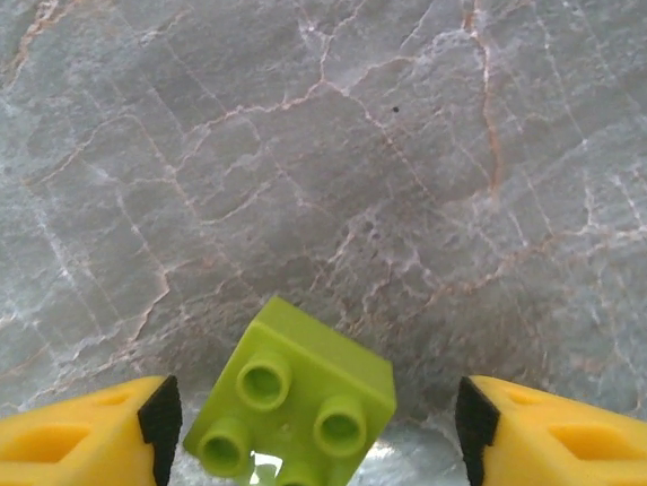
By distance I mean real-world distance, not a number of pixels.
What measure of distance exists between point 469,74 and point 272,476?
9.0 cm

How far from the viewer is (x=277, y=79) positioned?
0.095 metres

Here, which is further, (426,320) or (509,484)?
(426,320)

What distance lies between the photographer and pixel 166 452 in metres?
0.086

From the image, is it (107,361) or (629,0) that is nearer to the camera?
(629,0)

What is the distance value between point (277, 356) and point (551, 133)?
0.071m

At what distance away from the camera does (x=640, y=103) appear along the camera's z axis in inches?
3.47

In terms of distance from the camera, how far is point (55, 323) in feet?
0.357

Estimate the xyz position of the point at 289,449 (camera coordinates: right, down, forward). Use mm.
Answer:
(-6, 39, 84)

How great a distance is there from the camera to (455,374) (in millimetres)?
100

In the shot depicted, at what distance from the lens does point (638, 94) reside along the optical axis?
0.289ft

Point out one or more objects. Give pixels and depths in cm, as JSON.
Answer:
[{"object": "tilted lime brick", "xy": [295, 409], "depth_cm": 8.3}]

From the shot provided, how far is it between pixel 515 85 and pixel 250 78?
56 millimetres

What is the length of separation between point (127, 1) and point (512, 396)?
0.114 meters

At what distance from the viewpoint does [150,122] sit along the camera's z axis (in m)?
0.099

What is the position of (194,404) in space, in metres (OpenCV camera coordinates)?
(-0.031, 0.039, 0.107)

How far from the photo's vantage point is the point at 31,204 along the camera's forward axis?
4.14 inches

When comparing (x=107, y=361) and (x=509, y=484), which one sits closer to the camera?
(x=509, y=484)
